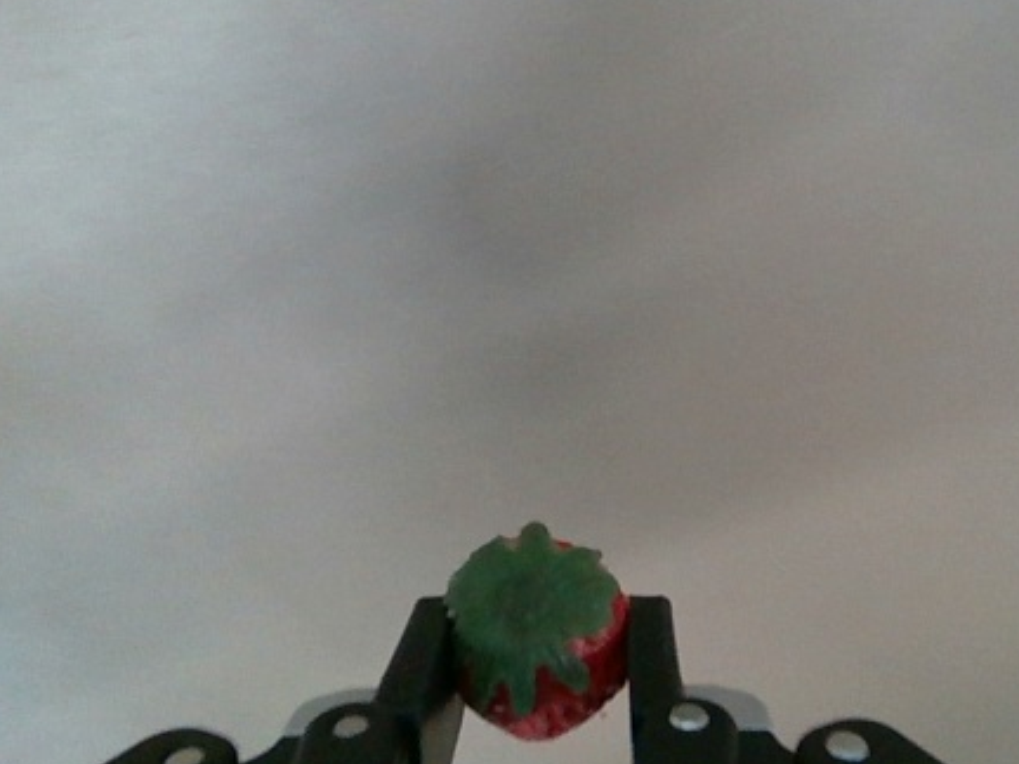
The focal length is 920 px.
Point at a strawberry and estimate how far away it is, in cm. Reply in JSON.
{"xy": [536, 607], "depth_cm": 14.3}
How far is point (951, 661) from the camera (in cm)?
40.6
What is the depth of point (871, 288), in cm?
31.1
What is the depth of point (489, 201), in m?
0.313
